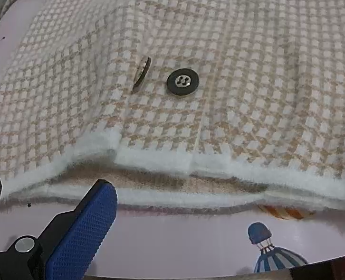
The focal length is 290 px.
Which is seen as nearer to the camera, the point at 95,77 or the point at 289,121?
the point at 289,121

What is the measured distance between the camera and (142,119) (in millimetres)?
219

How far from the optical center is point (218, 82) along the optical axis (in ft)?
0.75

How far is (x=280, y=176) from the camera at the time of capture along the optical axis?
0.579ft

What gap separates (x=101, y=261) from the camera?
7.40 inches

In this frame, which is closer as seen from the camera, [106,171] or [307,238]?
[307,238]

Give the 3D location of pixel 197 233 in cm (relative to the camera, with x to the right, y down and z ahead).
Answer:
(1.4, 6.0, 18.6)

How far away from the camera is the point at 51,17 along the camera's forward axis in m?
0.34

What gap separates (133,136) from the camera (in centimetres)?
21.2

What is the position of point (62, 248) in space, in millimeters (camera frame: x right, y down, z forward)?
(-33, 32, 79)

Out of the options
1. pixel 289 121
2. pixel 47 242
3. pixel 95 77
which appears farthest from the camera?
pixel 95 77

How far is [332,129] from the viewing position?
0.607ft

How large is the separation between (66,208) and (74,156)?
4.0cm

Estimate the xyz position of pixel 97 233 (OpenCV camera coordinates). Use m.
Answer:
(-0.027, 0.033, 0.101)

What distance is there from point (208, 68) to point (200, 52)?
0.061 feet

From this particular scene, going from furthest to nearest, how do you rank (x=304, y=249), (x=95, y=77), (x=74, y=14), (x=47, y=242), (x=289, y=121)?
(x=74, y=14) > (x=95, y=77) > (x=289, y=121) > (x=304, y=249) > (x=47, y=242)

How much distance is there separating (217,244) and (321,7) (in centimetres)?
24.5

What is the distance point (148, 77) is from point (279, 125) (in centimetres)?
10.9

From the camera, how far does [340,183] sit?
0.17 meters

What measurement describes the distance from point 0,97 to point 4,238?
138mm

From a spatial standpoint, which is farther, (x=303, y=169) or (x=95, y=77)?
(x=95, y=77)

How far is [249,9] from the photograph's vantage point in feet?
0.90

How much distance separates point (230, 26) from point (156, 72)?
0.09 meters
